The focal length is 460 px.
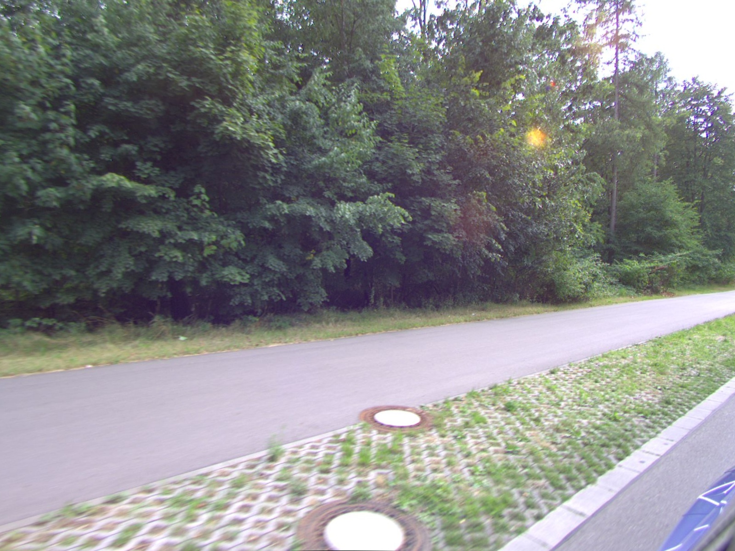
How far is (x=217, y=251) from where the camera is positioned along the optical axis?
9569 millimetres

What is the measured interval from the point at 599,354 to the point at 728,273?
164 ft

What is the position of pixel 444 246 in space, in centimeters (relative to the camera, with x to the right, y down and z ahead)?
(216, -78, 1298)

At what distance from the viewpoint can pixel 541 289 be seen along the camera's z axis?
687 inches

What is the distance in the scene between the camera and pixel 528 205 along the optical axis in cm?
1640

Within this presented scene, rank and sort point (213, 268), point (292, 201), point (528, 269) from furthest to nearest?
point (528, 269) > point (292, 201) > point (213, 268)

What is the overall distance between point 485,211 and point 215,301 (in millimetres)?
8043

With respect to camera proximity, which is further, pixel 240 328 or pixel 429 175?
pixel 429 175

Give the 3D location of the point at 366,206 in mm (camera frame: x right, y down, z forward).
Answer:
(-30, -1488, 10189)

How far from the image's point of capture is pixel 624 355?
8033 mm

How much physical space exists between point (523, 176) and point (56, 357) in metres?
12.3

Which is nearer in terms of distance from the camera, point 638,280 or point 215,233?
point 215,233

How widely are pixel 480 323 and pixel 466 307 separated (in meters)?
2.93

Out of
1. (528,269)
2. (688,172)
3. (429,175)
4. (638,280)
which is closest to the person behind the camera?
(429,175)

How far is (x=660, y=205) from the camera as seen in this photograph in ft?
103

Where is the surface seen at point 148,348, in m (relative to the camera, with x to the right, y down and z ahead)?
(-3.55, 1.13, 7.24)

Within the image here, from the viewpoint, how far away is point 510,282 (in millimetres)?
18408

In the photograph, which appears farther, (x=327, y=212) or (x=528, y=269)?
(x=528, y=269)

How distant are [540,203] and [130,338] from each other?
44.4 ft

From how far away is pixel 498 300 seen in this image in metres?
17.9

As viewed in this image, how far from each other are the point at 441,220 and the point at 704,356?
632 centimetres

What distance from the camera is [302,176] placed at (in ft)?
41.4

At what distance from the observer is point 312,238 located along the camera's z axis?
11.7 m
